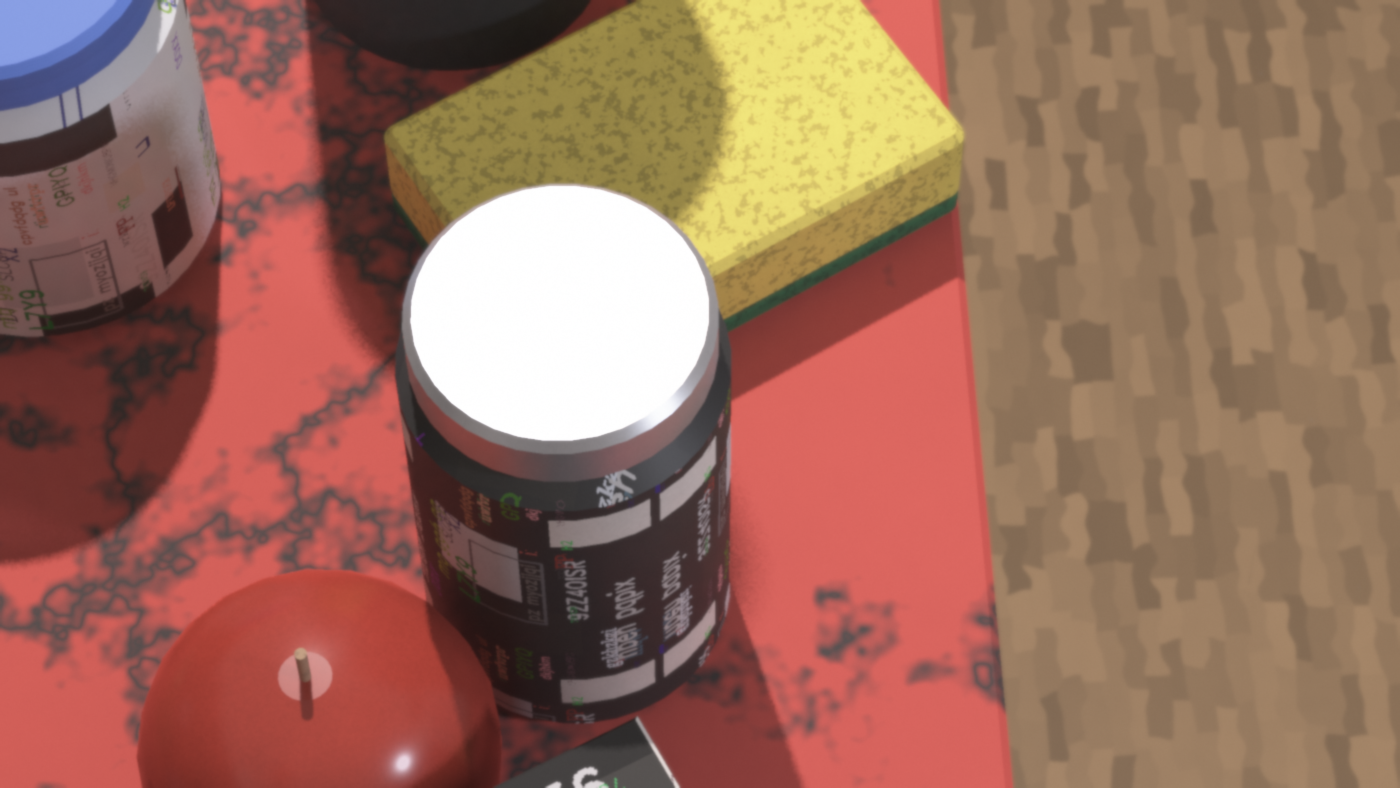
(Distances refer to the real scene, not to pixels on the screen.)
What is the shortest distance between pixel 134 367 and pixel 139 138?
69mm

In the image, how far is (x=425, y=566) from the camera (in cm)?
80.8

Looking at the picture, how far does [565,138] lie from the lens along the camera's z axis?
2.865 ft

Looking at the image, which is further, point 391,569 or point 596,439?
point 391,569

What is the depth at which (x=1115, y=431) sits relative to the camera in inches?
71.33

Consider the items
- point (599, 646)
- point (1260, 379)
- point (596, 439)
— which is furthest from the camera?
point (1260, 379)

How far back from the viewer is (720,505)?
78.6cm

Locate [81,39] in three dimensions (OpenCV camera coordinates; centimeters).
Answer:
(-13.0, -7.4, 79.8)

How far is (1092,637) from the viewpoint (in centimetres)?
175.7

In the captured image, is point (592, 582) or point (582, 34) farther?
point (582, 34)

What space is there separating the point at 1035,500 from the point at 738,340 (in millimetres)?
925

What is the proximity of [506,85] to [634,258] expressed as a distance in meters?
0.14

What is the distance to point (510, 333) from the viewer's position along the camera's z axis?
2.427 ft

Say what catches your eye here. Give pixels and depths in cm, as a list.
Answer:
- jar (570,447): 72.8 cm

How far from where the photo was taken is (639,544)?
76.2cm

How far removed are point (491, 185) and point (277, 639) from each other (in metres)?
0.14

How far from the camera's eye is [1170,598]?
1.77 m

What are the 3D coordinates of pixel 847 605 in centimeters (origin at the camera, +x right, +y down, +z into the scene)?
(3.3, 4.7, 84.7)
